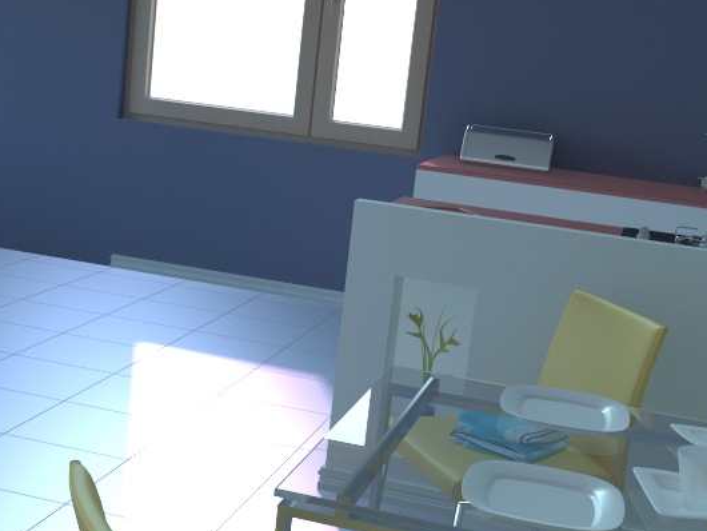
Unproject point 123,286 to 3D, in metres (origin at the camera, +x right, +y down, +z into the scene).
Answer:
(-1.04, 0.09, 5.34)

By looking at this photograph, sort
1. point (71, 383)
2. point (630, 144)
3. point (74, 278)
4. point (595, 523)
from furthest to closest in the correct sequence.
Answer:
point (74, 278), point (630, 144), point (71, 383), point (595, 523)

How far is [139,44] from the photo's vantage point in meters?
5.54

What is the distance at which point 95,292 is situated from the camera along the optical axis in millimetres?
5150

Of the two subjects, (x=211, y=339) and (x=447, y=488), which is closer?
(x=447, y=488)

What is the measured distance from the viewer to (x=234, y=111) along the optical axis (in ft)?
18.0

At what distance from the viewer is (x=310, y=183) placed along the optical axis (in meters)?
5.39

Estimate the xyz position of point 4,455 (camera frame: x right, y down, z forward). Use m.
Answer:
(-0.95, 0.52, 3.20)

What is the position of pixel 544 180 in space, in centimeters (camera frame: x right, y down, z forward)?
(73, -32, 455)

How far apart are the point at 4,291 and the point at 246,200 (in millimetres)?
1170

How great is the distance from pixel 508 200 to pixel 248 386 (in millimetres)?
1268

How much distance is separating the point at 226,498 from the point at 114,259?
2.81 m

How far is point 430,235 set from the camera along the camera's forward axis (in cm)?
302

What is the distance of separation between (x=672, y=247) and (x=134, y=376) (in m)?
1.96

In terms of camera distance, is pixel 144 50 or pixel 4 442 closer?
pixel 4 442

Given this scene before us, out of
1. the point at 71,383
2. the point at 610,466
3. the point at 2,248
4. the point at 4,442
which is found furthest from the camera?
the point at 2,248

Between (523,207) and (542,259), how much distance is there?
63.8 inches

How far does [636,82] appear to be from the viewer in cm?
495

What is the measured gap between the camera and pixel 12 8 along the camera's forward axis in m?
5.63

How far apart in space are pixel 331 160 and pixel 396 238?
2.34 m

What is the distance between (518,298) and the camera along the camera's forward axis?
2988mm

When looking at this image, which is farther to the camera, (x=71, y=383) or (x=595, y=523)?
(x=71, y=383)

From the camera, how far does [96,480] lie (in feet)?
10.2
